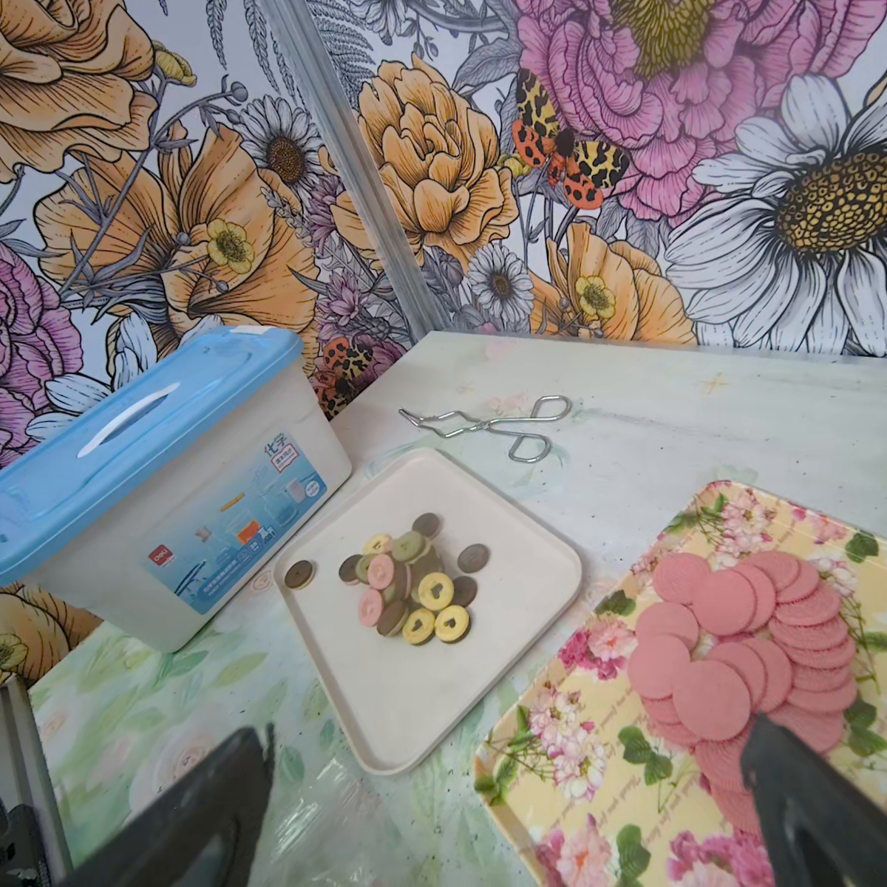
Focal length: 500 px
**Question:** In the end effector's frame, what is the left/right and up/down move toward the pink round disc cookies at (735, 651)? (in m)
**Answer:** In the gripper's frame, pointing the fingers straight at the pink round disc cookies at (735, 651) calls for a shift of 0.140 m right and 0.150 m down.

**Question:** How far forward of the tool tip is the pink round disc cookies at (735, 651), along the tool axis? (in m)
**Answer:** It's 0.169 m.

